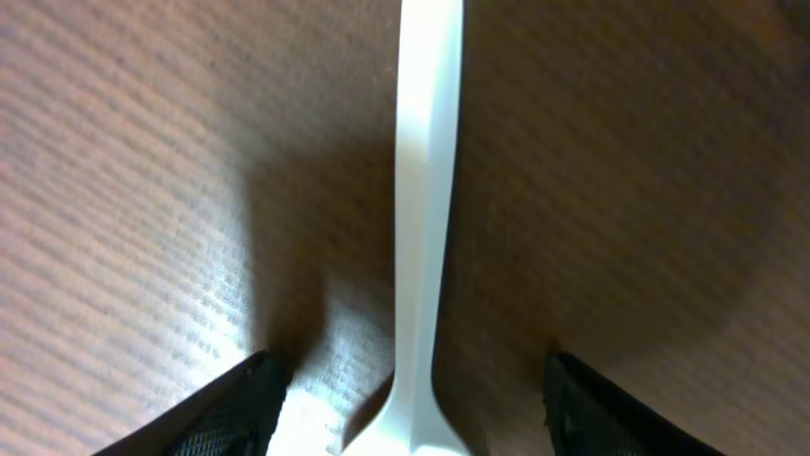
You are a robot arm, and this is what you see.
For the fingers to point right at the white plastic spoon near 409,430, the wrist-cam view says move down.
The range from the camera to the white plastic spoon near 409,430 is nine centimetres.
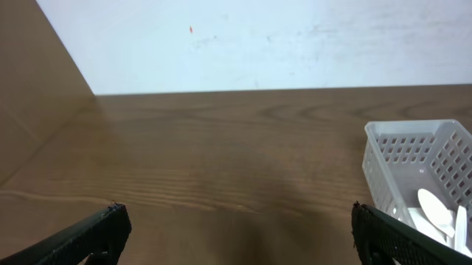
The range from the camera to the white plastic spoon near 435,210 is thirty-three centimetres.
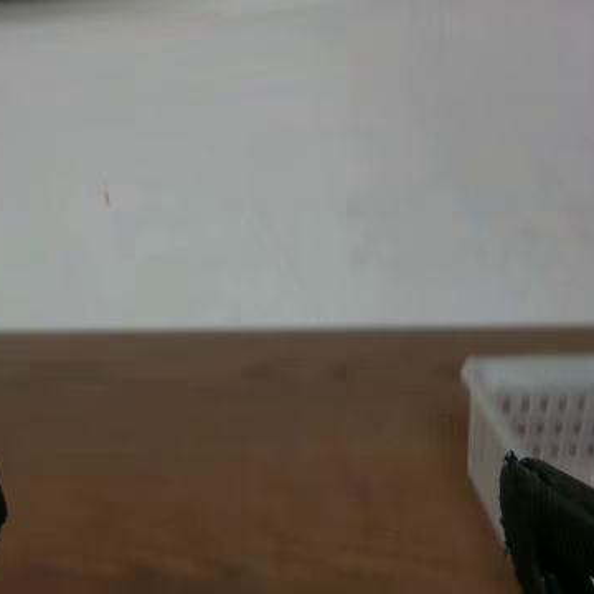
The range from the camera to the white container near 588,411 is forty centimetres.
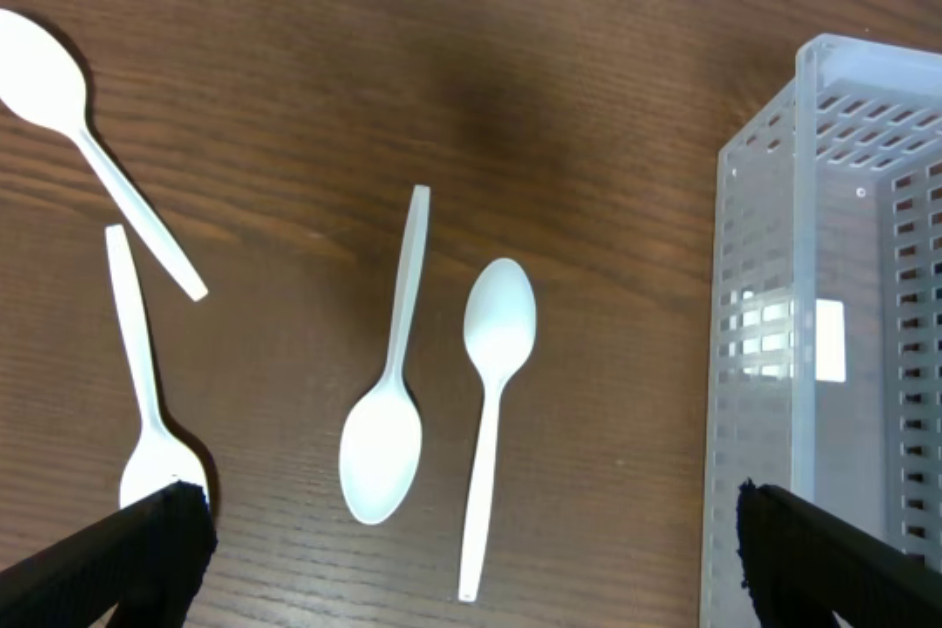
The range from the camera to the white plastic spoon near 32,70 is twenty-eight centimetres.
